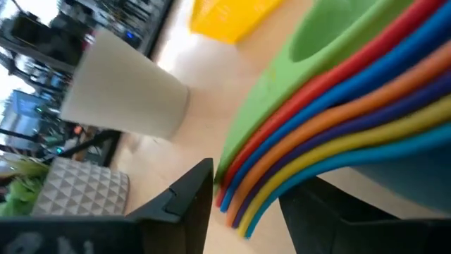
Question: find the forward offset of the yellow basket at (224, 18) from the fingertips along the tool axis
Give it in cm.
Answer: 17.1 cm.

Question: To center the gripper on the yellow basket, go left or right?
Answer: Left.

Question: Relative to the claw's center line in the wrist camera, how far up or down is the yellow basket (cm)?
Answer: 7.7 cm up.

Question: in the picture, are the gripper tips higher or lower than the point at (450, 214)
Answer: Higher.

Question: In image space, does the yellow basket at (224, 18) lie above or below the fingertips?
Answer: Above.

